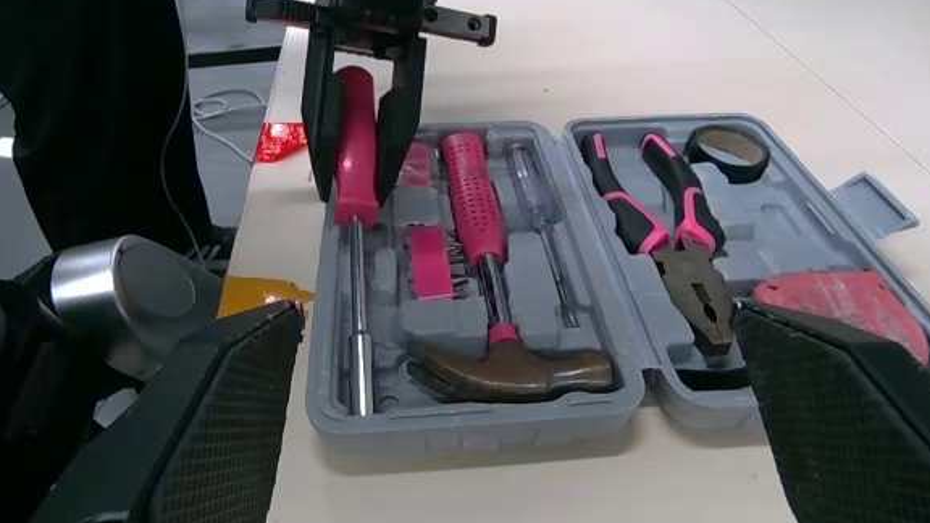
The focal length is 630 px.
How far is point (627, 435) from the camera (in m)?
0.229
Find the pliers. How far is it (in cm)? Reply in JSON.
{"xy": [698, 289], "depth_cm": 26.4}
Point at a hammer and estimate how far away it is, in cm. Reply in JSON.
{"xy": [512, 376], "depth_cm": 22.8}
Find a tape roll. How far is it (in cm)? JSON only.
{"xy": [712, 142], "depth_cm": 34.9}
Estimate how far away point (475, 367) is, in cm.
23.1
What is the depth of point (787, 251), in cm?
28.9
